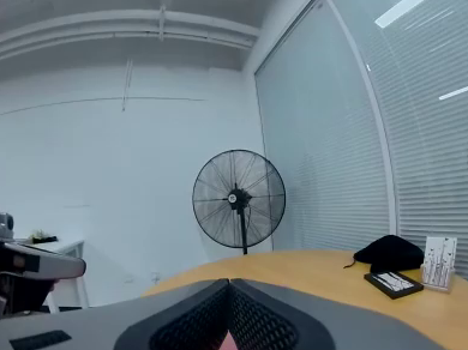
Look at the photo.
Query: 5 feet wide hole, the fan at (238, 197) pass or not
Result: Yes
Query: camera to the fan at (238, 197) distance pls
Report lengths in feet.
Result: 4.5 feet
